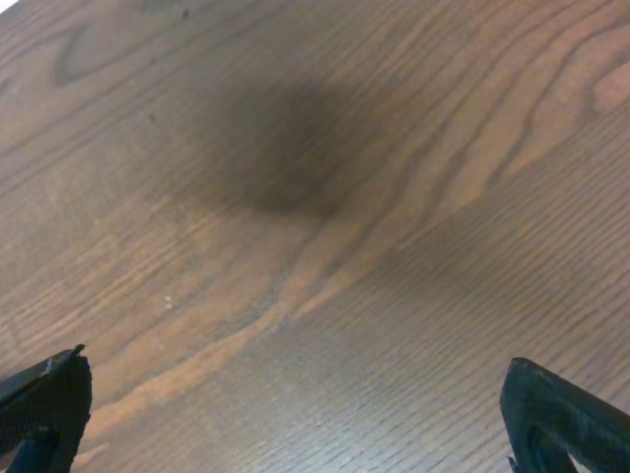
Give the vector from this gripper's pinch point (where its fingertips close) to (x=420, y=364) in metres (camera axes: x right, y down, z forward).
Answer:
(0.065, 0.039, 0.152)

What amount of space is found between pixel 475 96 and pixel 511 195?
0.222 ft

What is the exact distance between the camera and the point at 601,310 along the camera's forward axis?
0.24 metres

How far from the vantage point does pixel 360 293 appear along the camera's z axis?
25.8cm

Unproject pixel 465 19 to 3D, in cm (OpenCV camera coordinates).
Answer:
(10.0, -14.5, 28.7)

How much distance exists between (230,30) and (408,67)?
132 mm

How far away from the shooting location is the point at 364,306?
0.842ft

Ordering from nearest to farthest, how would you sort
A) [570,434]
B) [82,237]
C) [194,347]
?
[570,434] → [194,347] → [82,237]

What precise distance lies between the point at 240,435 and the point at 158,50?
27.5 cm

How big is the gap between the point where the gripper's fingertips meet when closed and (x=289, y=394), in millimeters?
167

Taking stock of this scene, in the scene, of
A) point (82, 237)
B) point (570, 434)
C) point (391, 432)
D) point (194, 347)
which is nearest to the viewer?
point (570, 434)

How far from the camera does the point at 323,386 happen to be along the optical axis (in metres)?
0.25

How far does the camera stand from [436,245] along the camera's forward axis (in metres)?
0.26

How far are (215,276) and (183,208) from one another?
5.3 centimetres

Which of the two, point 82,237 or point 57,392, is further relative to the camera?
point 82,237

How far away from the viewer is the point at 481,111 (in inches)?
10.74

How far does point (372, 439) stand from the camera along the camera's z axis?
24.1 cm

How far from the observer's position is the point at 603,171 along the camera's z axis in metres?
0.26

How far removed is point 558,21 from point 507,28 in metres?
0.03

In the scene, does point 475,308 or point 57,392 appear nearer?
point 57,392

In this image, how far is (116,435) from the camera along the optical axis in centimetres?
25.8

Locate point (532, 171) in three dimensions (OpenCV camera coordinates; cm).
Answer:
(13.0, -3.9, 26.1)

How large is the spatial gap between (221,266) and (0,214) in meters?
0.18

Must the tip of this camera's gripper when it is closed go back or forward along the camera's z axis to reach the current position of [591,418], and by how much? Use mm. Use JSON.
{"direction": "back", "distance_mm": 25}

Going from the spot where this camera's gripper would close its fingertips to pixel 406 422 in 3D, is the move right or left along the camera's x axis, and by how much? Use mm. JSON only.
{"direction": "right", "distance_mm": 56}

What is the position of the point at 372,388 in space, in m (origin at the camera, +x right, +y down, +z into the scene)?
(0.032, 0.087, 0.247)

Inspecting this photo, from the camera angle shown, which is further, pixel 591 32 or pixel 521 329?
pixel 591 32
